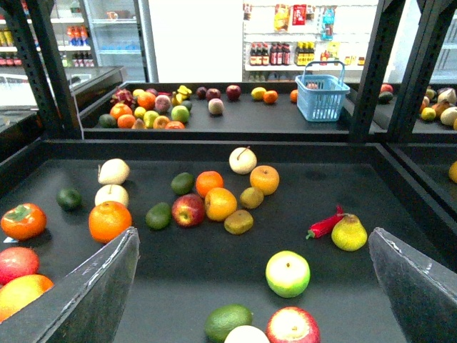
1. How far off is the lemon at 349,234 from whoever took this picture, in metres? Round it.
0.61 m
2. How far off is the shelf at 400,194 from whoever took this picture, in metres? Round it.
0.80 m
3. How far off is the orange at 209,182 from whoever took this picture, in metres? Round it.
0.78 m
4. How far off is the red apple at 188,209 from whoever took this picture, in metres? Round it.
0.68 m
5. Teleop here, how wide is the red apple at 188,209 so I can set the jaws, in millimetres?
79 mm
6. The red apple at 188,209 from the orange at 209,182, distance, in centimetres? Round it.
13 cm
